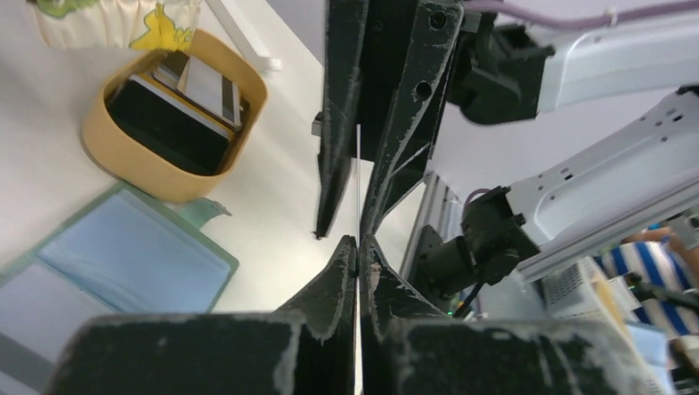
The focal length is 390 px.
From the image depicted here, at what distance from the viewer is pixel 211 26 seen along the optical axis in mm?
480

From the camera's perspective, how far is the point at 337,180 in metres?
0.183

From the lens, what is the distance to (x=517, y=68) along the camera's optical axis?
0.275 m

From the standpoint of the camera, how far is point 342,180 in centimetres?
18.7

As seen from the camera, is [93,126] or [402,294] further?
[93,126]

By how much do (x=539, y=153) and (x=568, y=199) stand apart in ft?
1.117

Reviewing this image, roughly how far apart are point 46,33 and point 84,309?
139mm

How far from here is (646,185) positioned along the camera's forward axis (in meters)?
0.367

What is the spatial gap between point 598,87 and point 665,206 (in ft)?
1.712

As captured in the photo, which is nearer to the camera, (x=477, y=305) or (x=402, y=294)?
(x=402, y=294)

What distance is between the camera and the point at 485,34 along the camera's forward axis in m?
0.266

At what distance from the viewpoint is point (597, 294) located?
719mm

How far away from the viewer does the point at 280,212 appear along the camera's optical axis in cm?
38.2

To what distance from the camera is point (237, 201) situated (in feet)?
1.144

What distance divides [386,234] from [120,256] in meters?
0.326

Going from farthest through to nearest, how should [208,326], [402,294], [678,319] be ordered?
[678,319]
[402,294]
[208,326]

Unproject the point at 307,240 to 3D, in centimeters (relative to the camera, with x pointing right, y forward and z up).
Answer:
(-4.2, 38.8, -4.3)

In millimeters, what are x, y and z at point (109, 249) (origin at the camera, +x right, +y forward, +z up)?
(-146, 239, -32)

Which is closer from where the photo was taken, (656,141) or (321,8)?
(656,141)

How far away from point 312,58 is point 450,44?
1.677 ft

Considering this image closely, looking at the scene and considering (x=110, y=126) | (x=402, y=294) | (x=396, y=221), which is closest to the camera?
(x=402, y=294)

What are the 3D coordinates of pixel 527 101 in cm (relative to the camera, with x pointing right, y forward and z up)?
(13.8, 29.2, 7.4)

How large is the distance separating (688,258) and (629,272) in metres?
0.255
